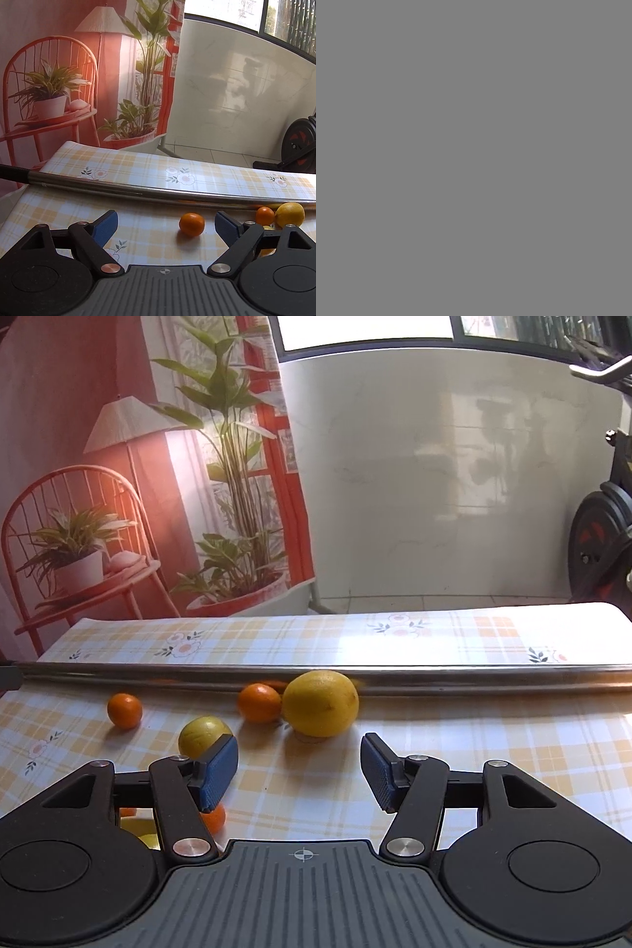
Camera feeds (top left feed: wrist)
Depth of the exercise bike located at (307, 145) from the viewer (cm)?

99.8 cm

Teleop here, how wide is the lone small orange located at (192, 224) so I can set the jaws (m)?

0.040 m

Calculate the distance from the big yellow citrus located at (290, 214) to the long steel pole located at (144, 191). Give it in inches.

10.7 in

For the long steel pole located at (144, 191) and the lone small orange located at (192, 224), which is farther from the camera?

The long steel pole

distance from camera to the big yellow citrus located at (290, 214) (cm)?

28.2 cm

